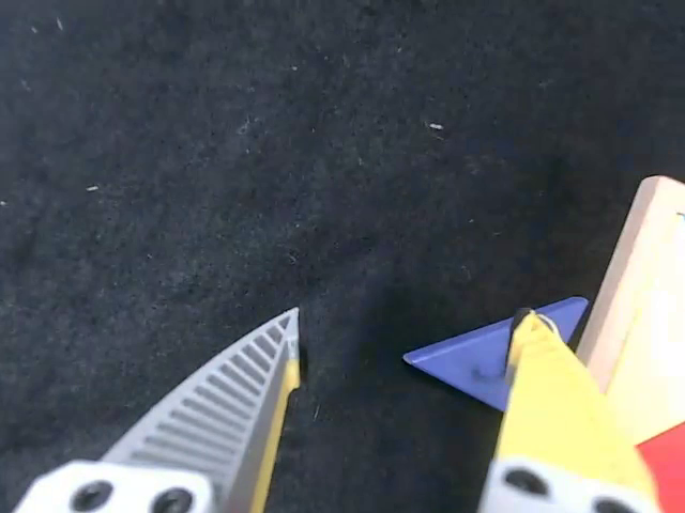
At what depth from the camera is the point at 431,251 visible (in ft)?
0.552

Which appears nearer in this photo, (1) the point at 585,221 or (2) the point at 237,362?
(2) the point at 237,362

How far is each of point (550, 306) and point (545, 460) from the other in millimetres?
103

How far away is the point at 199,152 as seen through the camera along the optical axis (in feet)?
0.524

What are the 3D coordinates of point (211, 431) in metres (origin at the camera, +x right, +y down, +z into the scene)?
(-0.021, 0.032, 0.086)

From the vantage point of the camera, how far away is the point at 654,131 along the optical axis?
6.87 inches

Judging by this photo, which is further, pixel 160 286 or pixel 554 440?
pixel 160 286

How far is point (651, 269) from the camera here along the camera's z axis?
16.9 centimetres

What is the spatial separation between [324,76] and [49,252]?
0.106 m

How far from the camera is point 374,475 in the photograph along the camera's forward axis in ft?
0.554

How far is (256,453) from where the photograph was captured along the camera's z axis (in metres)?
0.088

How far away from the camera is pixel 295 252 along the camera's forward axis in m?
0.164

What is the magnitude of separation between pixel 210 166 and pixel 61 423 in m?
0.097

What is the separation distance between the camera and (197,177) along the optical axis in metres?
0.160

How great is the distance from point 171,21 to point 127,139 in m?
0.040

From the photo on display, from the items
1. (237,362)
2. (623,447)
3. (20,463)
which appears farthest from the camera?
(20,463)

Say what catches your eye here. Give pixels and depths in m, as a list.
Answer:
- loose blue triangle (471, 359): 0.162 m

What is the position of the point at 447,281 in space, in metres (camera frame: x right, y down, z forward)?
(0.041, 0.011, 0.169)
